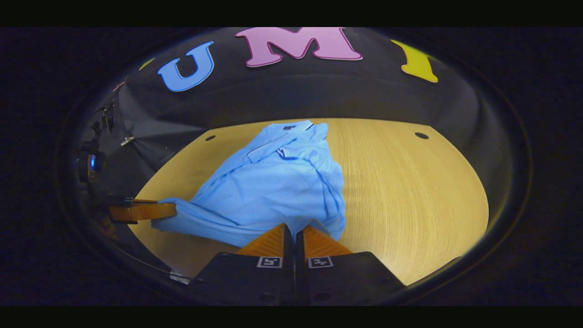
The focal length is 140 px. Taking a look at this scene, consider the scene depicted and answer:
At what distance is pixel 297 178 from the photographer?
0.29 meters

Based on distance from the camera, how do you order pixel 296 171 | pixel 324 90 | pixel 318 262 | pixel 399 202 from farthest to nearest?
pixel 324 90, pixel 296 171, pixel 399 202, pixel 318 262

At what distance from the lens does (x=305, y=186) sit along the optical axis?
0.27 m

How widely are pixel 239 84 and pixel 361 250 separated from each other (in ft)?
2.13

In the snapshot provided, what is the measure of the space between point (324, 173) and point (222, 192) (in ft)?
0.74

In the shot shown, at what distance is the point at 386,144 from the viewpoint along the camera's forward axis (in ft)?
1.09

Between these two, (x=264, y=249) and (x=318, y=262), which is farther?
(x=264, y=249)

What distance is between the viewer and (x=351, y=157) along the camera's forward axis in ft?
1.02

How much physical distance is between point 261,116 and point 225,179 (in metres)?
0.41

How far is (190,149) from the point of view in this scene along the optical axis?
0.53 m

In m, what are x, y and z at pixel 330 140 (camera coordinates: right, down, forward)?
(0.114, -0.118, 0.387)

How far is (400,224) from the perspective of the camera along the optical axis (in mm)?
162

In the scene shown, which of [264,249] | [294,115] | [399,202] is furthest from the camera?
[294,115]

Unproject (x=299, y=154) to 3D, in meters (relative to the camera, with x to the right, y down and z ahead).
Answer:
(0.019, -0.058, 0.339)

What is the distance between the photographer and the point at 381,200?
0.696 feet

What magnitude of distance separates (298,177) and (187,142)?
2.518ft

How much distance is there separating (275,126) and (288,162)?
261 millimetres

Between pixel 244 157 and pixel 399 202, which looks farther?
pixel 244 157

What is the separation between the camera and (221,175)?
1.024 feet

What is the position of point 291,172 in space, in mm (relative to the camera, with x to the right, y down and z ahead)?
(0, -6, 299)

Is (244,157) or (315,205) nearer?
(315,205)

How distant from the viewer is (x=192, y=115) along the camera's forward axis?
0.53 meters

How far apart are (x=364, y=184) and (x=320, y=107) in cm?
40.2
